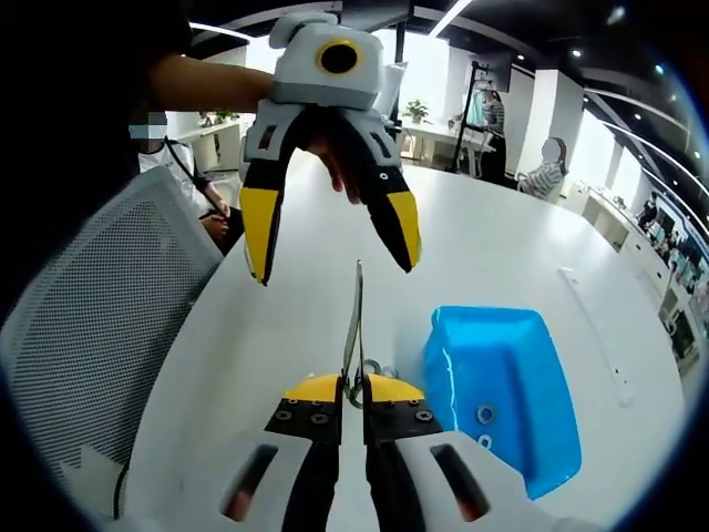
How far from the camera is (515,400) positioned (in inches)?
6.23

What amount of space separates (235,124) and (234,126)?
0.184 feet

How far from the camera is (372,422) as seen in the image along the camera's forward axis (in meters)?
0.068

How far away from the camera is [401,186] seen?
14.2cm

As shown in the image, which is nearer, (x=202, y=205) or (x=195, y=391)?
(x=195, y=391)

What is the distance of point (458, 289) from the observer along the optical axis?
0.888 ft

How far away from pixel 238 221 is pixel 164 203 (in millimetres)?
596

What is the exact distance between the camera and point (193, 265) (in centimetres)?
24.6

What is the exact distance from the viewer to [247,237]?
0.105 meters

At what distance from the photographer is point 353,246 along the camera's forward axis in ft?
1.055

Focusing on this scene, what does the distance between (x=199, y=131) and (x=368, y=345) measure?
3.349m

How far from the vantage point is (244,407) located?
0.495 ft

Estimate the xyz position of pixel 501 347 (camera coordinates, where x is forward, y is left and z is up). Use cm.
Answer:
(20.1, -15.2, -8.0)

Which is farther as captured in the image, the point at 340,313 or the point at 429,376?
the point at 340,313

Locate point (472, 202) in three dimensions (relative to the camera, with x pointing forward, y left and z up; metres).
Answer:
(0.498, -0.282, 0.166)

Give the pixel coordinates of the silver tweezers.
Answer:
[355,316]

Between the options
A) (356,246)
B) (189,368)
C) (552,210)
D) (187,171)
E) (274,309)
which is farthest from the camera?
(187,171)

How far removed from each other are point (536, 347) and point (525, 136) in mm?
4549

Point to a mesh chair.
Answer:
(101, 321)
